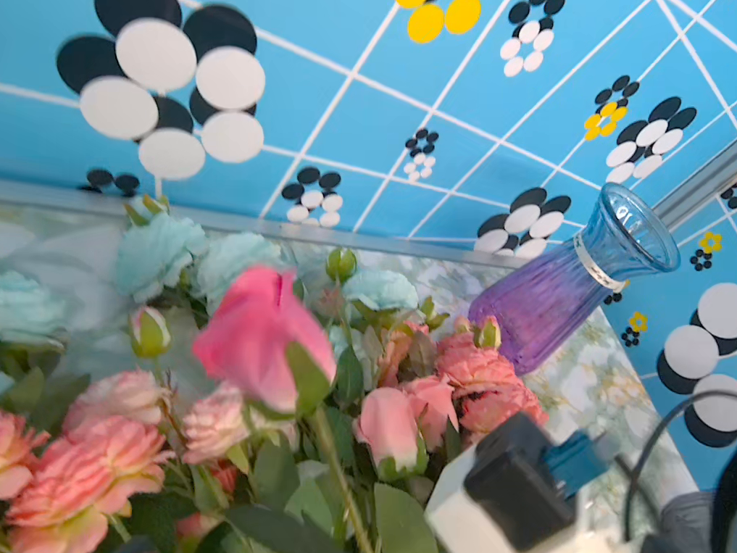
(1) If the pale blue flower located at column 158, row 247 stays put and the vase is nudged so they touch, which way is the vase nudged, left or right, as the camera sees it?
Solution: left
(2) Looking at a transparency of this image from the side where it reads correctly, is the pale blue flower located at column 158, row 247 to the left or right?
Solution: left
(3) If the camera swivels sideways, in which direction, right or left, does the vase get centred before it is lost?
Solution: right
